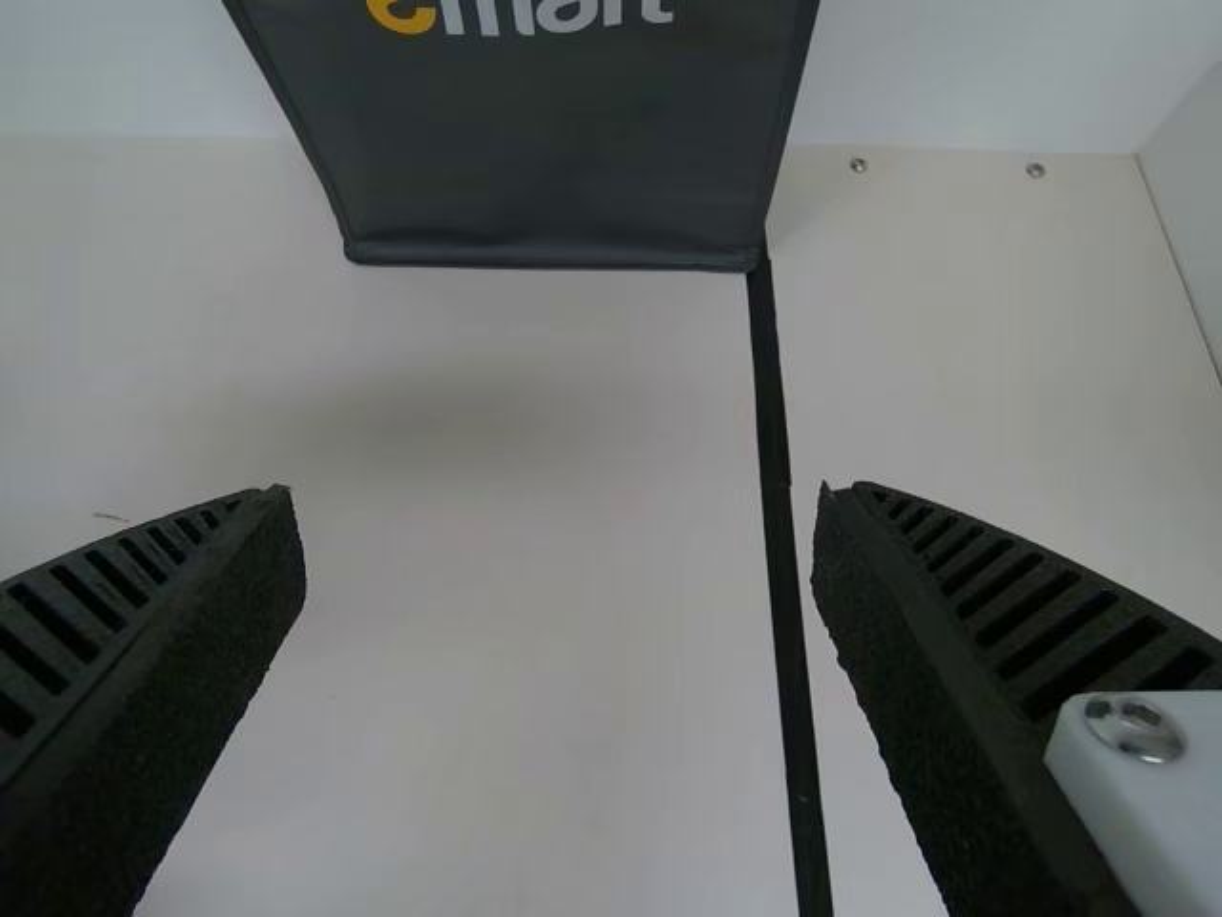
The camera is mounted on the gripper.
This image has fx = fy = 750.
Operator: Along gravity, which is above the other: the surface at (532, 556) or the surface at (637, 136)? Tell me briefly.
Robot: It's the surface at (637, 136).
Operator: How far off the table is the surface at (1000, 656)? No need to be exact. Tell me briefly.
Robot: It's 36 centimetres up.
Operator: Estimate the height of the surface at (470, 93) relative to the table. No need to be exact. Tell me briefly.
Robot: Its height is 14 centimetres.
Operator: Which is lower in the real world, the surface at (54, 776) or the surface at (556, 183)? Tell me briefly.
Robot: It's the surface at (556, 183).
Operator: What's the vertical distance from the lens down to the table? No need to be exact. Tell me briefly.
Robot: It's 43 centimetres up.
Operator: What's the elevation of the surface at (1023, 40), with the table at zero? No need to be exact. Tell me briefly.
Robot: It's 9 centimetres up.
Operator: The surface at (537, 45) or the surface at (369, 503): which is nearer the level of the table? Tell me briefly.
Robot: It's the surface at (369, 503).
